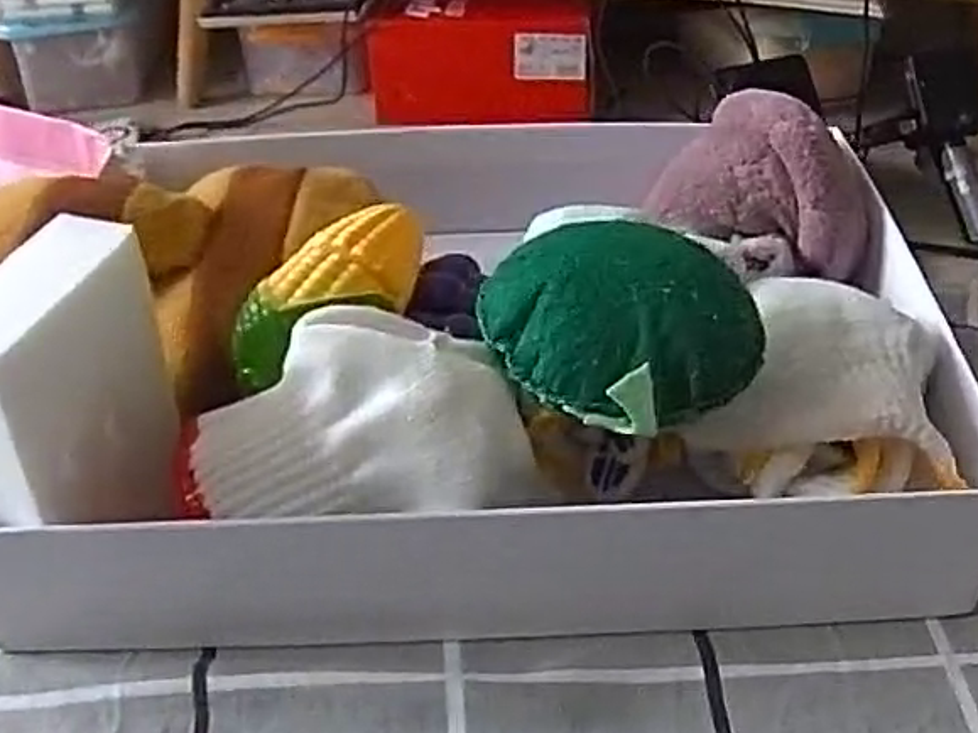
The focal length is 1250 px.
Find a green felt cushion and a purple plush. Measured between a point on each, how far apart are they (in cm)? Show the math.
Green felt cushion: at (619, 326), depth ≈ 29.9 cm
Purple plush: at (772, 178), depth ≈ 40.8 cm
Gap in the image plane ≈ 8.7 cm
Depth gap = 40.8 - 29.9 = 10.9 cm
Straight-line distance = sqrt(gap in the image plane^2 + depth gap^2) = sqrt(8.7^2 + 10.9^2) = 13.9 cm
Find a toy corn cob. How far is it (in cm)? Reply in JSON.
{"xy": [323, 286], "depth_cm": 32.7}
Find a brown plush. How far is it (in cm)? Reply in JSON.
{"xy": [215, 227], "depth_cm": 37.3}
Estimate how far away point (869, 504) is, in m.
0.309
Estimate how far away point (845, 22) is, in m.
1.085
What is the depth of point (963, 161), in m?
1.070
